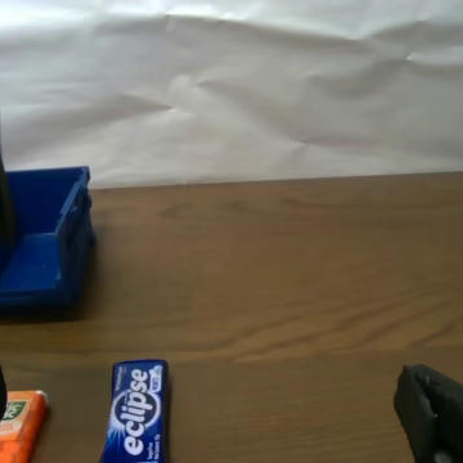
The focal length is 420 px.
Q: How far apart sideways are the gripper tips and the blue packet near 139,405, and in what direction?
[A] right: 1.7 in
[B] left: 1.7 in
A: [B] left: 1.7 in
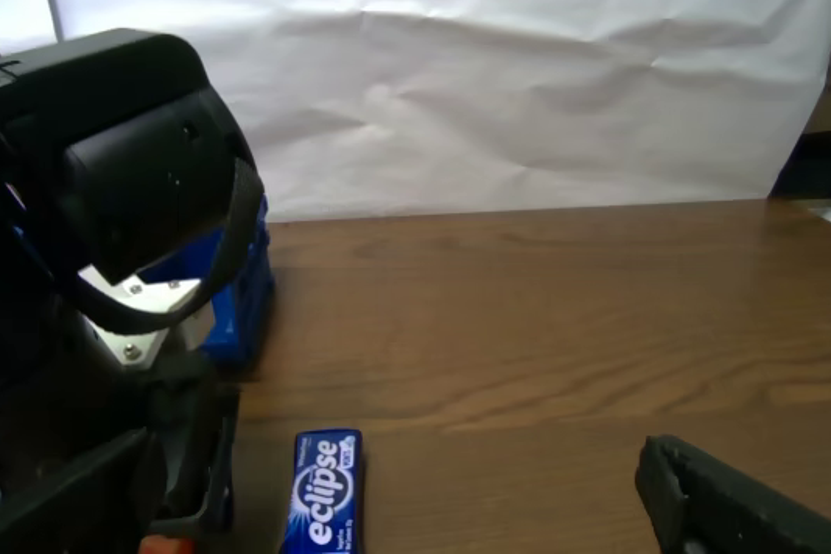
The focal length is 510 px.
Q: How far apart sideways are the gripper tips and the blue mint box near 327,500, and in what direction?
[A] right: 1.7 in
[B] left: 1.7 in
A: [B] left: 1.7 in
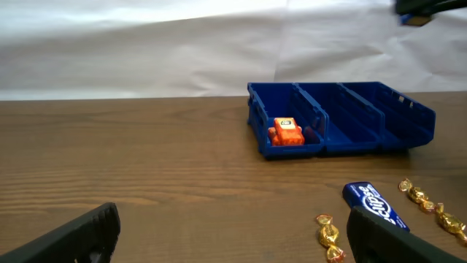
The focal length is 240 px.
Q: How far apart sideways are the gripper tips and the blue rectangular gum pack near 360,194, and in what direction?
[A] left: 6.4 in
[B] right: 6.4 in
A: [B] right: 6.4 in
